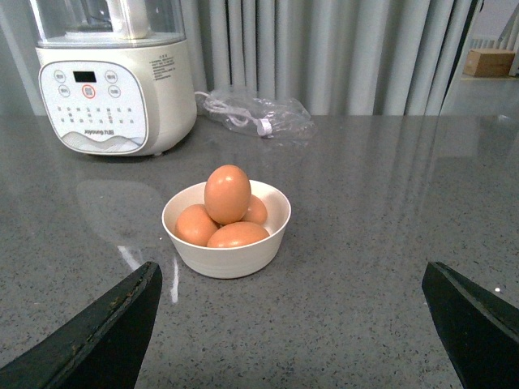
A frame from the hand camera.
The bowl at pixel (x=226, y=257) is located 16.3 centimeters from the end effector's fingertips.
